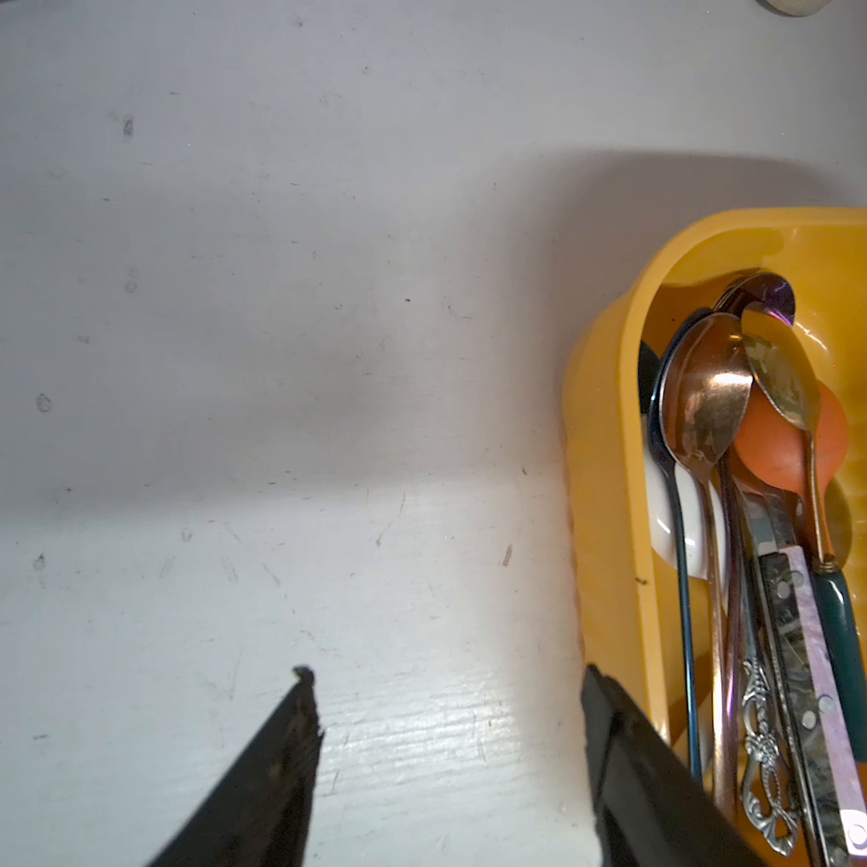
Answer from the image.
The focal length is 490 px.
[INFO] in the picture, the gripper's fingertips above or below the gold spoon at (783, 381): below
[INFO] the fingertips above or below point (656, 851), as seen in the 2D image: above
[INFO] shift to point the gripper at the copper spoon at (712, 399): right 94mm, up 17mm
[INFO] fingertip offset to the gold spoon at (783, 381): right 121mm, up 21mm, forward 103mm
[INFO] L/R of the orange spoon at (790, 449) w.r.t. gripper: right
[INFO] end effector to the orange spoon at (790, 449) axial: 96mm
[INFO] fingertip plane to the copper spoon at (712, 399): 97mm
